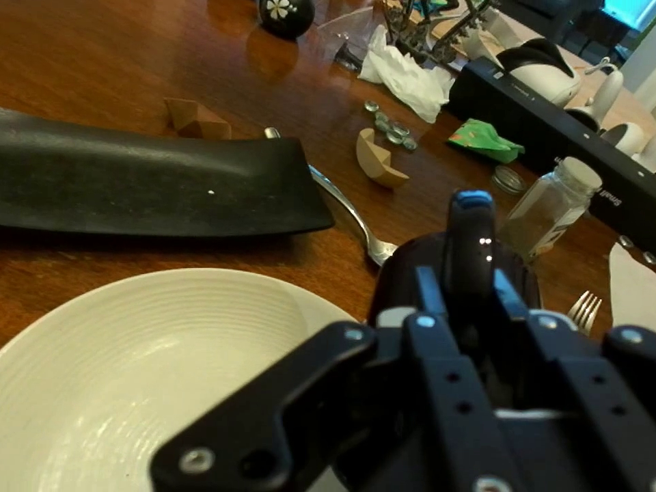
**What distance is the fork at pixel column 584, row 310 from the camera at? I need it in cm.**
46.3 cm

**What distance is the spot at pixel column 387, row 236 from the camera at? I need it in cm.**
43.8 cm

**What distance is the spot at pixel column 73, row 329 from the camera at? I need it in cm.**
23.8 cm

**What distance is the spot at pixel column 227, row 364 from the camera at? I need it in cm.**
28.0 cm

**What distance is the spot at pixel column 52, row 283 from the camera at? I need it in cm.**
28.4 cm

**What distance is the spot at pixel column 581, row 201 from the camera at? I need it in cm.**
42.8 cm

**Range to the spot at pixel column 184, row 256? I need it in cm.**
33.1 cm

**dist the fork at pixel column 584, row 310 to the spot at pixel column 73, row 329? I need it in cm.**
42.6 cm

